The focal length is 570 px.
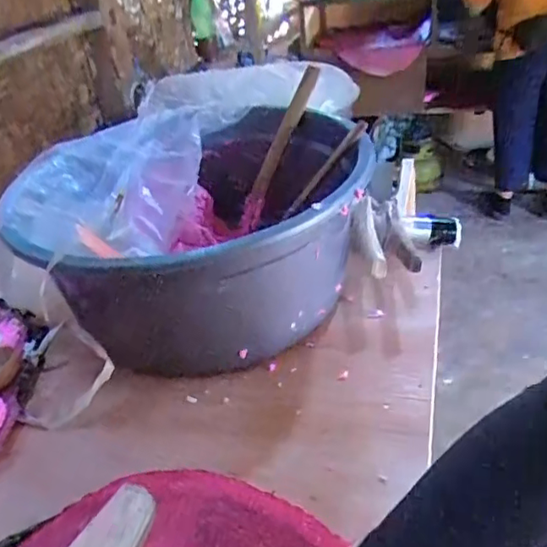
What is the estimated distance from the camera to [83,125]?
5.047 feet

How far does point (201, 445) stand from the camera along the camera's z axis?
53.9cm

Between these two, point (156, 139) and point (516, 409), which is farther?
point (156, 139)

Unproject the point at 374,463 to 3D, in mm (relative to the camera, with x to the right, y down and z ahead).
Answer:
(86, 161, 482)

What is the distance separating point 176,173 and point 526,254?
1.873 metres

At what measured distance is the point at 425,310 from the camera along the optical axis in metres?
0.662

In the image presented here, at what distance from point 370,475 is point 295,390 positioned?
124mm

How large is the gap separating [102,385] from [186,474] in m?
0.155

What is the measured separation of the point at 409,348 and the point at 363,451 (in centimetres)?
14.9

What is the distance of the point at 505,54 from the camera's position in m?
2.133

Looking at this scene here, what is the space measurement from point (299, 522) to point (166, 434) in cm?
17.7

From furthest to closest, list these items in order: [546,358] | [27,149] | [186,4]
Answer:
[186,4], [546,358], [27,149]

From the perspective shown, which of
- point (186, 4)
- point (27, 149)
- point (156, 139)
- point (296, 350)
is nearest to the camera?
point (296, 350)

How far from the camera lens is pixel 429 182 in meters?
2.616

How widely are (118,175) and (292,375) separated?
1.144 ft

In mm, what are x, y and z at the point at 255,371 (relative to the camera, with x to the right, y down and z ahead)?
(-19, 105, 610)

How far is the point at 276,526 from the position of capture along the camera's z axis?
1.409 feet

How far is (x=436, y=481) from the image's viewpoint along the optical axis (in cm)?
36.0

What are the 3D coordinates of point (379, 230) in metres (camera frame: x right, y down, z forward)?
(0.130, -0.053, 0.699)

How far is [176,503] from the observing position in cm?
45.4

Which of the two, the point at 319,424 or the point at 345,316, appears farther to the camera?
the point at 345,316

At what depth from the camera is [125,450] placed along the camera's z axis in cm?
54.1
